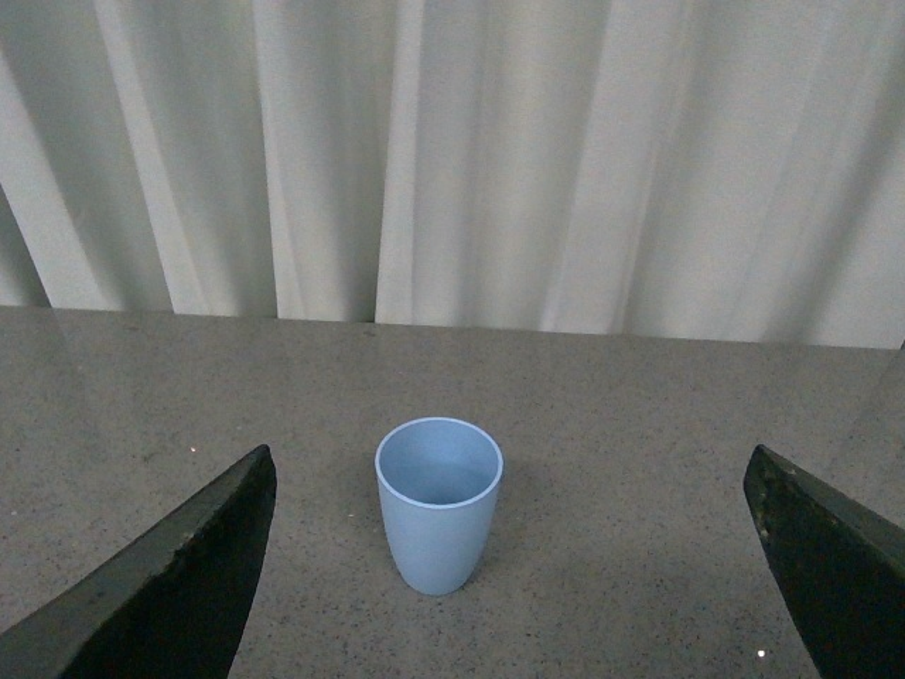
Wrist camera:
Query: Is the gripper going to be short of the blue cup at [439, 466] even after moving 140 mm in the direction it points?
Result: yes
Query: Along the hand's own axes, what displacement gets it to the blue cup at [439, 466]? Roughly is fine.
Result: left 17 mm / down 199 mm / forward 223 mm
